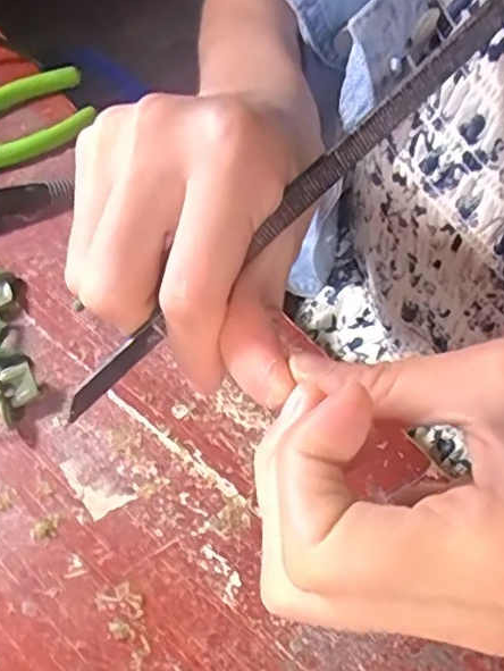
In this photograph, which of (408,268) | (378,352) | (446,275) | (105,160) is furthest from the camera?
(378,352)

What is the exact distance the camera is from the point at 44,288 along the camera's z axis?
30.4 cm

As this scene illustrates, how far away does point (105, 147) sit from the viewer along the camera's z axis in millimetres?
171

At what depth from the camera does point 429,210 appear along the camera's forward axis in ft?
0.709

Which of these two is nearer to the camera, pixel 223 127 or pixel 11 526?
pixel 223 127

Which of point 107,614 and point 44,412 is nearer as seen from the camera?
point 107,614

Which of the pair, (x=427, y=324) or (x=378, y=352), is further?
(x=378, y=352)

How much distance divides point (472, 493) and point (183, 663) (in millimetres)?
149

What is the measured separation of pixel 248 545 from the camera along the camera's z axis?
0.244m

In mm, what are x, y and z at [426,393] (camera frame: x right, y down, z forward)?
(41, 14, 148)

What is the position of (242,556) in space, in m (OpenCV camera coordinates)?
(-0.004, 0.086, 0.242)

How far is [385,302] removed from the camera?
0.273 metres

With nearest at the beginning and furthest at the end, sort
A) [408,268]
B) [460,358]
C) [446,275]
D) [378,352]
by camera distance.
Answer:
[460,358]
[446,275]
[408,268]
[378,352]

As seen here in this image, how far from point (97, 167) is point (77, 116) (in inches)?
8.08

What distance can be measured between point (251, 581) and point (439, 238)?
14.3 cm

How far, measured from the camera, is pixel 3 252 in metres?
0.313

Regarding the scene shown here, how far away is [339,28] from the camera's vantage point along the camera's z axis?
27.6 centimetres

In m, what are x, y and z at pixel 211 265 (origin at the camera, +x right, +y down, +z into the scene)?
(-0.010, -0.017, 0.157)

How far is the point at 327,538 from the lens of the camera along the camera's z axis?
117mm

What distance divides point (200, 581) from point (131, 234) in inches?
5.56

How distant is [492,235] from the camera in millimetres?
198

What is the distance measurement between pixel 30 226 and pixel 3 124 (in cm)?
7.9
